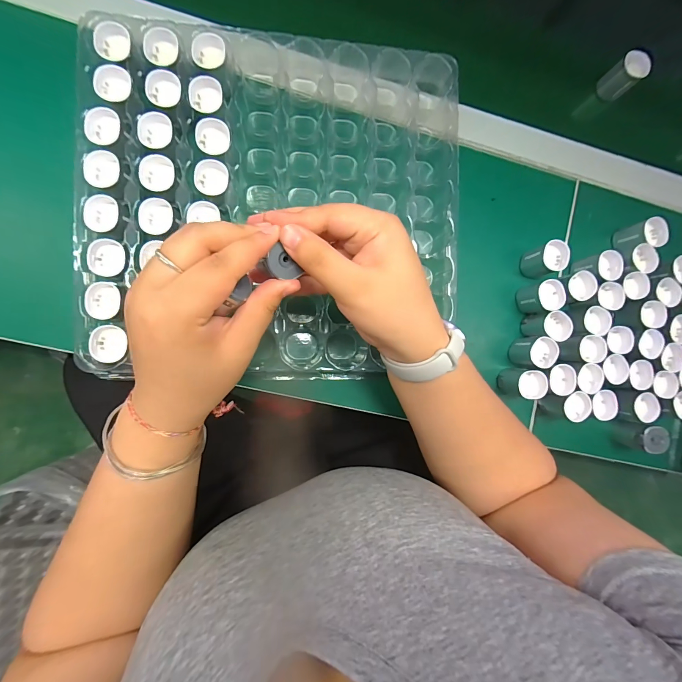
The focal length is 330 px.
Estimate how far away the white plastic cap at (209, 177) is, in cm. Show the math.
Endpoints: (211, 159), (211, 196)
Physical size ≈ 3.3 cm
Size in pixels = 196 - 159 = 37 px
Distance from the camera = focal length · physical size / size in pixels = 330 · 3.3 / 37 = 29.4 cm
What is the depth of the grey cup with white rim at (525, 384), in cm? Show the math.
Endpoints: (496, 383), (548, 387)
Physical size ≈ 5.4 cm
Size in pixels = √((548 - 496)² + (387 - 383)²) = 52 px
Distance from the camera = focal length · physical size / size in pixels = 330 · 5.4 / 52 = 34.3 cm
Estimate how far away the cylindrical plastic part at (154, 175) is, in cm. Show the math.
Endpoints: (156, 154), (156, 192)
Physical size ≈ 3.3 cm
Size in pixels = 192 - 154 = 38 px
Distance from the camera = focal length · physical size / size in pixels = 330 · 3.3 / 38 = 28.7 cm
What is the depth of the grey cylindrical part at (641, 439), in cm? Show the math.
Endpoints: (610, 435), (671, 439)
Physical size ≈ 6.4 cm
Size in pixels = √((671 - 610)² + (439 - 435)²) = 61 px
Distance from the camera = focal length · physical size / size in pixels = 330 · 6.4 / 61 = 34.6 cm
